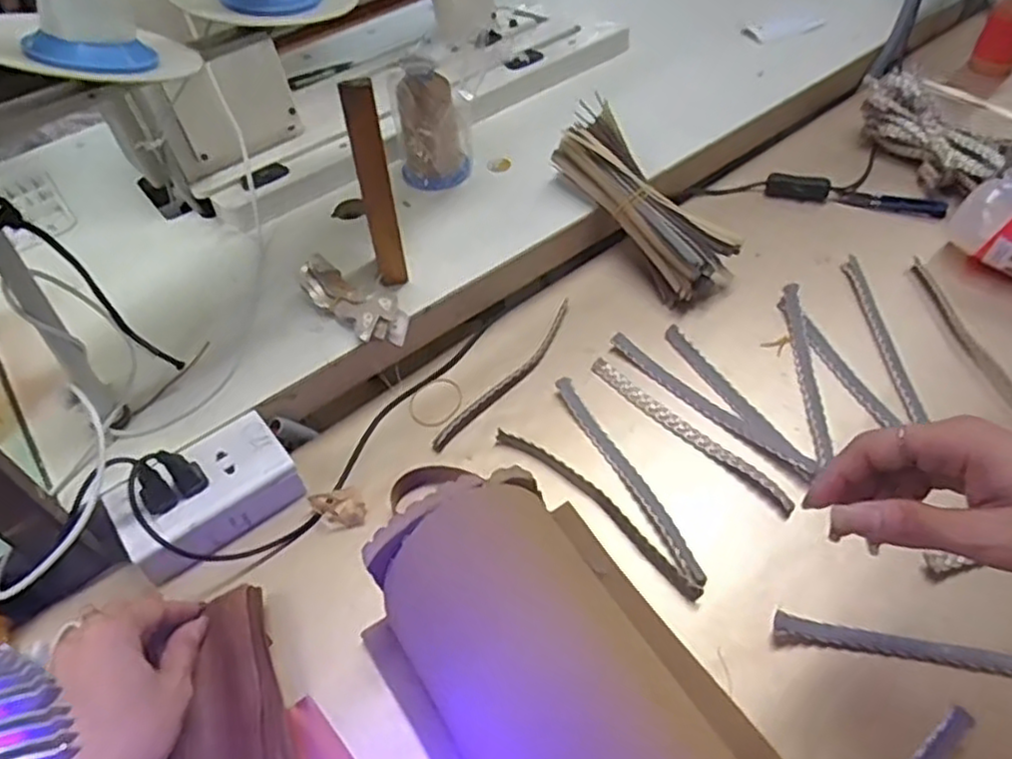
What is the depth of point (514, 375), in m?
0.585
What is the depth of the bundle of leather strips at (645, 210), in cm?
65.6
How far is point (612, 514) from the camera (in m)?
0.495
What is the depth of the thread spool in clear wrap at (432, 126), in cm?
67.7
